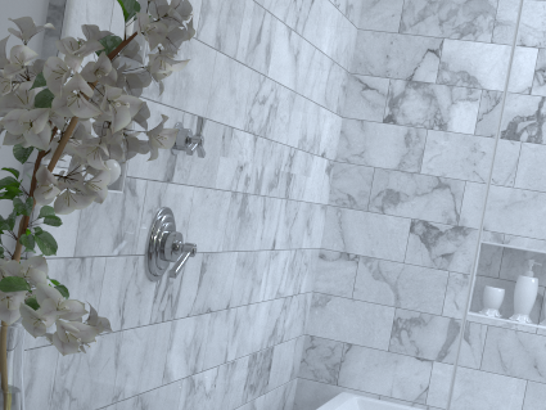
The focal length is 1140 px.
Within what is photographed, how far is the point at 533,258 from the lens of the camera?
6004 mm

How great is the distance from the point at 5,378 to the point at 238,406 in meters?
3.85

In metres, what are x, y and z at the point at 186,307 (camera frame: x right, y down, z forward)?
(-0.38, 0.46, 5.06)

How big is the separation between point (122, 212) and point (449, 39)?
2.49m

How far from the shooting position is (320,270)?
623 centimetres

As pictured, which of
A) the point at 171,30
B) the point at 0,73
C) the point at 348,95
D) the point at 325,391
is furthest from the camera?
the point at 348,95

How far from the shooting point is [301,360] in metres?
6.05

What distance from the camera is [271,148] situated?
579 cm

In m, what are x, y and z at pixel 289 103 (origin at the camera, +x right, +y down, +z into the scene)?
(0.08, -0.52, 5.98)

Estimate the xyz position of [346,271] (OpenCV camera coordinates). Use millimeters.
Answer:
(385, 359, 6177)

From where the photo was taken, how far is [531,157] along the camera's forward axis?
6.16 metres

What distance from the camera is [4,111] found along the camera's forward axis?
4.81ft

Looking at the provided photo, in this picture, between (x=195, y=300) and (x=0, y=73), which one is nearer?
(x=0, y=73)

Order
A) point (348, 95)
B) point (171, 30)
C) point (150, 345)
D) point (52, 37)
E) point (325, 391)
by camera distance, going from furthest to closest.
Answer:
point (348, 95) > point (325, 391) > point (150, 345) > point (52, 37) > point (171, 30)

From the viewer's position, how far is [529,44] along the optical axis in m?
6.44

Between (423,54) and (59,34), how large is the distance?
4.86 metres

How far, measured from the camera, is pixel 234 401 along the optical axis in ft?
17.4

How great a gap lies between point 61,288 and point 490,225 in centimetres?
476

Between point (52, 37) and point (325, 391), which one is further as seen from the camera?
point (325, 391)

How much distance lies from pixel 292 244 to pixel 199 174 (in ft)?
2.75

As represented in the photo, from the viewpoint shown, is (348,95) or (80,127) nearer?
(80,127)

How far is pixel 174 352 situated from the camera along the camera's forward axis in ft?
16.2

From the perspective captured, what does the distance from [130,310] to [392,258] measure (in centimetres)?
180
